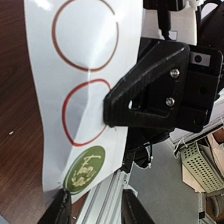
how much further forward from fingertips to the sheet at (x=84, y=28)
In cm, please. The axial distance from the jaws to the sheet at (x=84, y=28) is 1.2 cm.
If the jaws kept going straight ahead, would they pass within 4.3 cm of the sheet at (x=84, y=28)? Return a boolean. False
